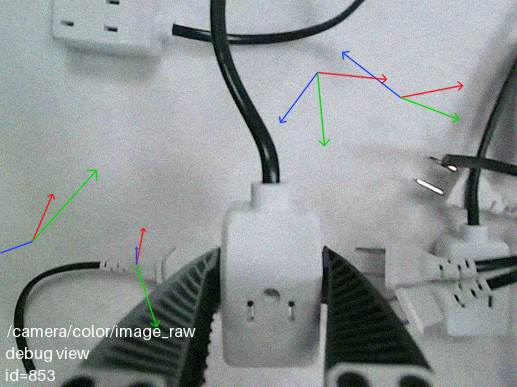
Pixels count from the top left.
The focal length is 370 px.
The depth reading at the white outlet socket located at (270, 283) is one hundred five millimetres.
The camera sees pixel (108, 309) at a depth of two hundred ten millimetres.
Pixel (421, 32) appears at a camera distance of one hundred fifty millimetres.
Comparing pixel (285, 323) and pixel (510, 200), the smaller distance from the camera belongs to pixel (285, 323).
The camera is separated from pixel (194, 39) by one hundred sixty millimetres.
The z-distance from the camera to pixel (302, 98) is one hundred sixty-two millimetres.
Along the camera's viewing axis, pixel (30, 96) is one hundred seventy-six millimetres out.
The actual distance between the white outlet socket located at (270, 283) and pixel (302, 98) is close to eighty-nine millimetres.
